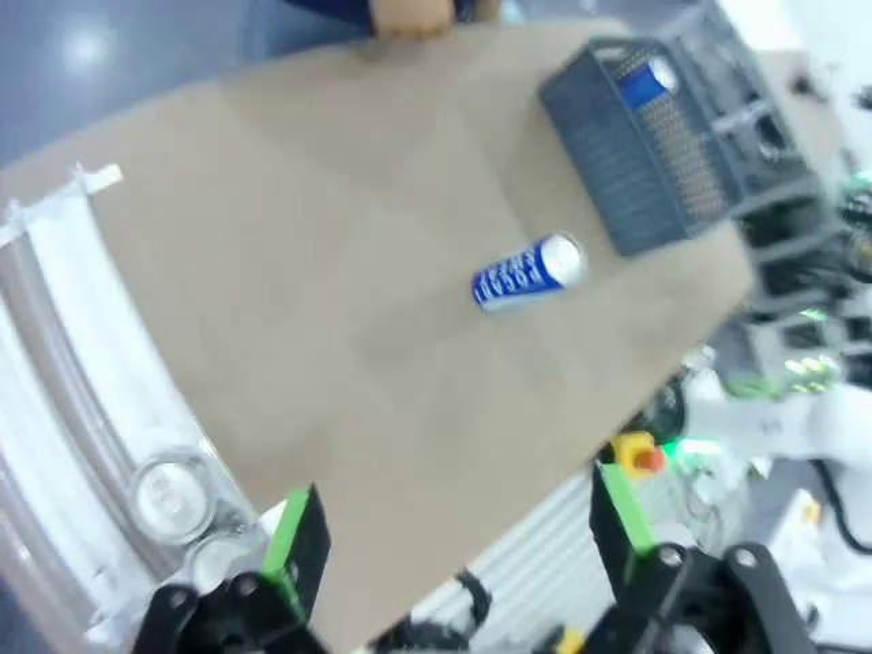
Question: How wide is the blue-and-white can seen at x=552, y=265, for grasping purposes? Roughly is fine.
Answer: 45 mm.

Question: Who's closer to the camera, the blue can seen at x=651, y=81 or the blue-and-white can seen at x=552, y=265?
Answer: The blue-and-white can.

